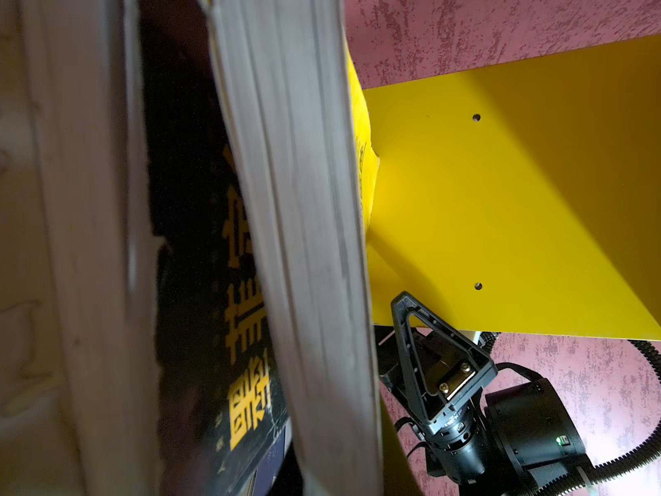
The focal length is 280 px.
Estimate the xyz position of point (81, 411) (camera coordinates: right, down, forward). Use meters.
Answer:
(-0.059, 0.036, 0.069)

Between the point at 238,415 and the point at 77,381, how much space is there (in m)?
0.049

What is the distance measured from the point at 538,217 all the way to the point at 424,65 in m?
0.245

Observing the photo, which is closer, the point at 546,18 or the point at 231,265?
the point at 231,265

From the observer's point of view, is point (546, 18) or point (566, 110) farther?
point (546, 18)

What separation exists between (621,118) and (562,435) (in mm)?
235

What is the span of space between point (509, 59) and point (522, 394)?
1.189ft

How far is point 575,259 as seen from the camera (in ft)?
0.666

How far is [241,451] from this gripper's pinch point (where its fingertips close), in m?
0.038

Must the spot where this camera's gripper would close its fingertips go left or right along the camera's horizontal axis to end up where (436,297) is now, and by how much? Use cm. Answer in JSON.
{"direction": "right", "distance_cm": 8.8}

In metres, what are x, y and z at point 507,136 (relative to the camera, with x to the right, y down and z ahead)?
(0.140, -0.083, 0.213)

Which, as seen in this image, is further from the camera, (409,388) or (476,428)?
(409,388)

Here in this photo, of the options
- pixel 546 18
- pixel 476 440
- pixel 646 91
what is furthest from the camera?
pixel 546 18

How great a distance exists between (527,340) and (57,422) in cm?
69.7

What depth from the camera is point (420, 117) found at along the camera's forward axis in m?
0.234

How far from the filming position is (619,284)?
195 millimetres

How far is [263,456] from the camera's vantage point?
0.379 ft

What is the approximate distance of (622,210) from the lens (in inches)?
7.55

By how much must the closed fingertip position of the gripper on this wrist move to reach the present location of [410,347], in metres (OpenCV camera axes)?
(0.053, 0.016, 0.102)

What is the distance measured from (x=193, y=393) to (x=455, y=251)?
212 mm

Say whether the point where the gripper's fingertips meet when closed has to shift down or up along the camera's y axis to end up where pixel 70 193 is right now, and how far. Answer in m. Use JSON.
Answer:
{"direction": "up", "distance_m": 0.061}

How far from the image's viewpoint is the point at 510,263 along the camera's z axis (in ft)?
0.715

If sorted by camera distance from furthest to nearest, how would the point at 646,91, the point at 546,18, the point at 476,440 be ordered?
1. the point at 546,18
2. the point at 646,91
3. the point at 476,440

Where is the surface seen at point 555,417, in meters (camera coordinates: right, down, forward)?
(0.190, 0.134, 0.226)

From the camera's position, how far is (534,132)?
207 mm

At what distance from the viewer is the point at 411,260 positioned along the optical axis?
0.243m

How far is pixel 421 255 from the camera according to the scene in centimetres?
24.0
